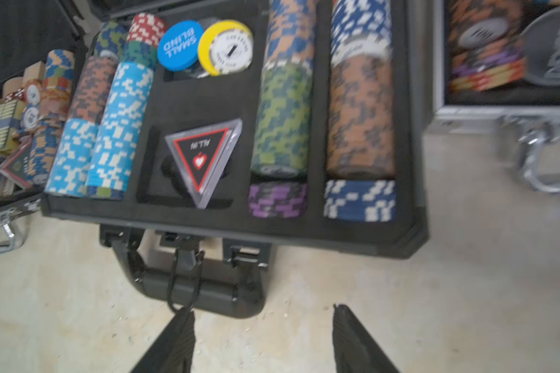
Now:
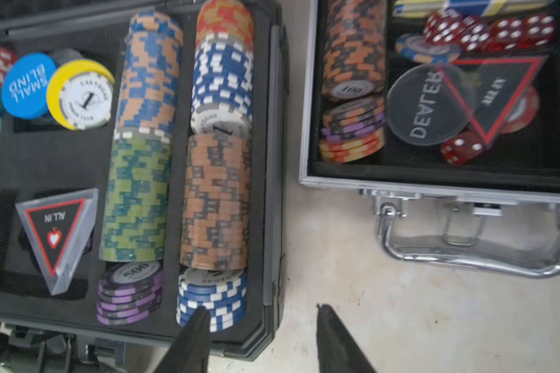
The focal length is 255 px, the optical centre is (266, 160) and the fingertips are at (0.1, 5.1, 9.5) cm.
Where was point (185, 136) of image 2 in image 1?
[326, 70]
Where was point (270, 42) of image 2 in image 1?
out of view
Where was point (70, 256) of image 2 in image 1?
[213, 176]
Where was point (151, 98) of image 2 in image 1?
[299, 36]
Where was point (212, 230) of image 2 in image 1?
[369, 133]
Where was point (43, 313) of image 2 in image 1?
[192, 221]
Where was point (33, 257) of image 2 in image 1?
[177, 180]
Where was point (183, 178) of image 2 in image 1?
[328, 100]
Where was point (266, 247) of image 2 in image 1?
[415, 159]
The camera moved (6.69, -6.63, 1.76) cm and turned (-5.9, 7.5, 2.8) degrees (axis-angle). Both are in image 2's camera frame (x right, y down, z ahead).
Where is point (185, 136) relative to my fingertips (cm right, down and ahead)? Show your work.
Match in image 1: (326, 70)
Lens distortion: small
Without the rotation = (326, 70) rotated by (5.9, -7.5, -2.8) degrees = (288, 39)
Parallax in x = 288 − 185 = 103 px
Pixels from centre = 288 − 266 = 22 px
Depth = (focal length × move right − pixels from centre × move ahead) / parallax = (255 × 6.69 − 22 × 1.76) / 103 = (1705.95 − 38.72) / 103 = 1667.23 / 103 = 16.2 cm
Right of the camera = (x − centre x) × depth / focal length = (185 − 266) × 16.2 / 255 = -5.1 cm
Down from the camera = (y − centre y) × depth / focal length = (136 − 160) × 16.2 / 255 = -1.5 cm
From the fingertips = (right, down, depth) − fingertips = (-5.1, -1.5, 16.2) − (0.1, 5.1, 9.5) = (-5.2, -6.6, 6.7) cm
Would closing now pinch that exact spot? no
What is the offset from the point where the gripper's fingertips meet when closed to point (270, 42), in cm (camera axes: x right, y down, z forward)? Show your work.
Match in image 1: out of view, so can't triangulate
Depth ≈ 17.0 cm
Right of the camera ≈ 0.2 cm
Down from the camera ≈ -7.4 cm
From the fingertips = (right, down, depth) − fingertips = (0.2, -7.4, 17.0) − (0.1, 5.1, 9.5) = (0.1, -12.5, 7.5) cm
Would closing now pinch that exact spot? no
